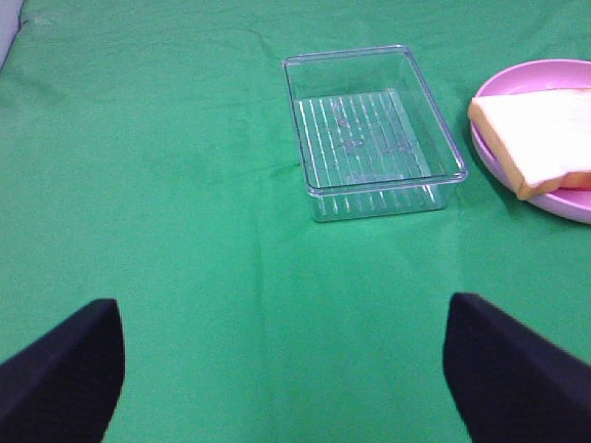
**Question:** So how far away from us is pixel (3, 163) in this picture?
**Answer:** approx. 0.495 meters

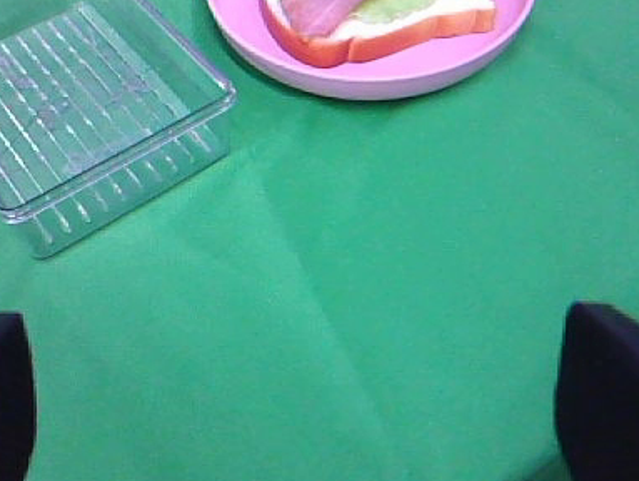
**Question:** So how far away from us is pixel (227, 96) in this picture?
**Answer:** approx. 0.423 meters

